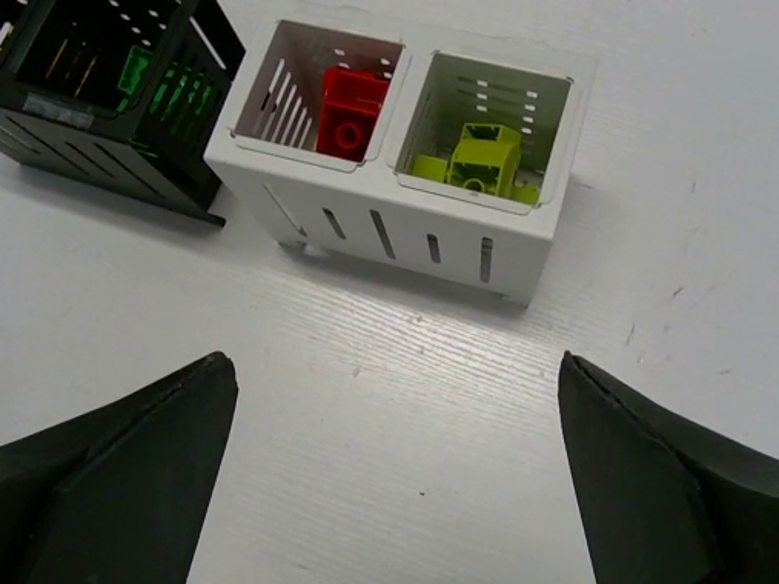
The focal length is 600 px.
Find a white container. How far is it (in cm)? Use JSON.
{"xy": [454, 77], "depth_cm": 33.8}
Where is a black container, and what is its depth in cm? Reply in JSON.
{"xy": [91, 68], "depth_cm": 39.5}
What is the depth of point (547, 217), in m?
0.293
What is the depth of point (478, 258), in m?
0.348
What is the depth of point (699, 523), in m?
0.076
